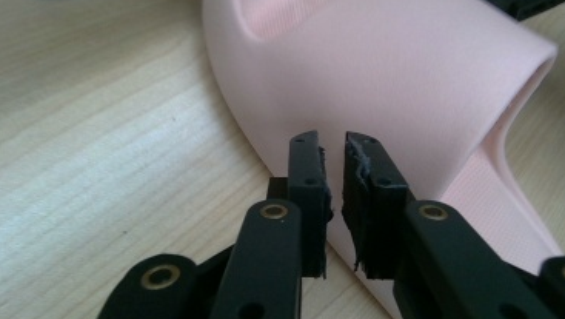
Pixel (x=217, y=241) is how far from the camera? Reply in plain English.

Looks like 139 mm.

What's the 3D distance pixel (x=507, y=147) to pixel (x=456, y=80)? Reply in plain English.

About 152 mm apart.

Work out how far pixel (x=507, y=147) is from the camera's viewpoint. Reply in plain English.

It's roughly 205 mm from the lens.

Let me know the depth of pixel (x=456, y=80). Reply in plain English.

89 mm, roughly.

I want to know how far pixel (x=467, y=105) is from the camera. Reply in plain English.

About 86 mm from the camera.

